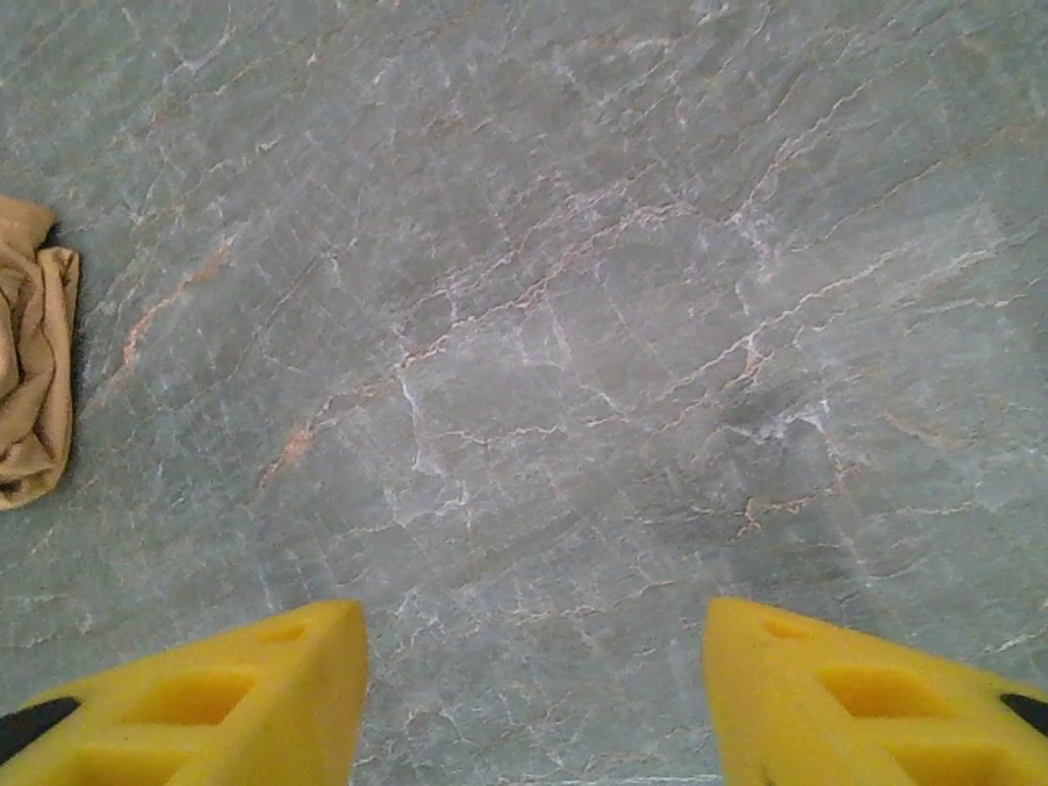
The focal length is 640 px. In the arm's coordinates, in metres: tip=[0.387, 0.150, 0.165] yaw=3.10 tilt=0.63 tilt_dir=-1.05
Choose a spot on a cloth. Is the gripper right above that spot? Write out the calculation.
Cloth: pixel (38, 279)
Going straight down, the gripper lands at: (678, 511)
Error right in the picture ≈ -0.311 m
Error up in the picture ≈ 0.105 m
Picture right, in the arm's axes = (cos(yaw), sin(yaw)) = (cos(3.10), sin(3.10)) = (-0.999, 0.042)
Picture up, in the arm's axes = (-sin(yaw), cos(yaw)) = (-0.042, -0.999)
Move = error right · picture right + error up · picture up = -0.311 · (-0.999, 0.042) + 0.105 · (-0.042, -0.999) = (0.306, -0.118) m
New position = tip + move = (0.387, 0.150) + (0.306, -0.118) = (0.693, 0.032) m
Distance to move = √(0.306² + (-0.118)²) = 0.328 m
Lined up (within 0.02 m)? 0.328 ≥ 0.02, so no
